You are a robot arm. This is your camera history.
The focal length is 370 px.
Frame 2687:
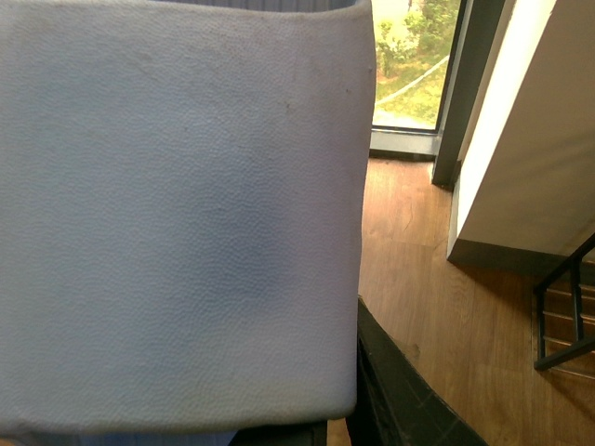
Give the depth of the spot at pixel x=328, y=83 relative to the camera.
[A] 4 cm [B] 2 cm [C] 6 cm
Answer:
[C] 6 cm
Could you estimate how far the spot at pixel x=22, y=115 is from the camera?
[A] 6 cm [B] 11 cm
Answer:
[A] 6 cm
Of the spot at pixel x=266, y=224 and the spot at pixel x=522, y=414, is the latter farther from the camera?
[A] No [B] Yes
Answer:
[B] Yes
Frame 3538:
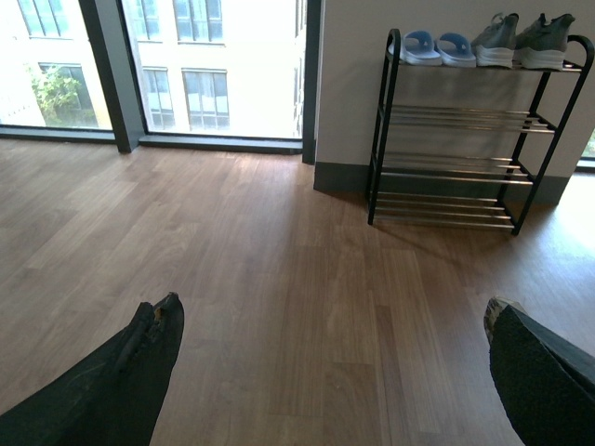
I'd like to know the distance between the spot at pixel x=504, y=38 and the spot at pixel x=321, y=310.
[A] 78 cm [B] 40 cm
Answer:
[A] 78 cm
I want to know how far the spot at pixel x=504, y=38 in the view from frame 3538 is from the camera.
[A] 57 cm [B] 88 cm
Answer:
[B] 88 cm
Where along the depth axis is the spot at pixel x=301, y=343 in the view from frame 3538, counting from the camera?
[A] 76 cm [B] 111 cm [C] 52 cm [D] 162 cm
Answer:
[A] 76 cm
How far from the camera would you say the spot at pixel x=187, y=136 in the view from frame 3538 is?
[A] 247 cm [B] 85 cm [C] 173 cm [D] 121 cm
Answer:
[C] 173 cm
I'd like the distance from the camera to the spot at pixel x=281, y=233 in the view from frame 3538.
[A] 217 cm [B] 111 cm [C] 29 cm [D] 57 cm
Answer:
[B] 111 cm
